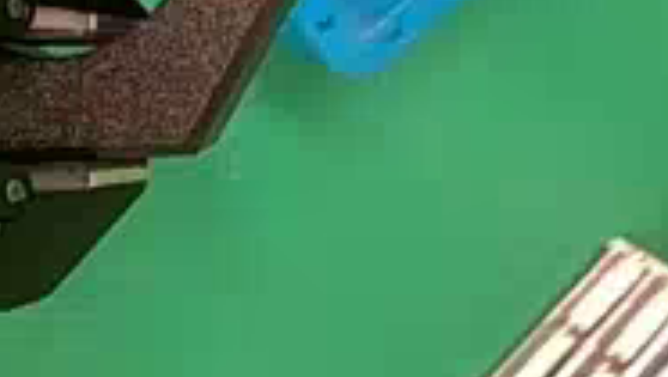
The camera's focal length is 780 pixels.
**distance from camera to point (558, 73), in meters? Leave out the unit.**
0.529

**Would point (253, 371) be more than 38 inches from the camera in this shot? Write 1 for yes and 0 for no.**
0

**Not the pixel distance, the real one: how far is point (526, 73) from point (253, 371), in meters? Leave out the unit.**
0.262

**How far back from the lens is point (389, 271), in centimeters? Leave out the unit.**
53.1

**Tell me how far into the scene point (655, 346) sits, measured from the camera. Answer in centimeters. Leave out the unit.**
54.0

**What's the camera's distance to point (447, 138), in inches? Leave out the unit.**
20.1

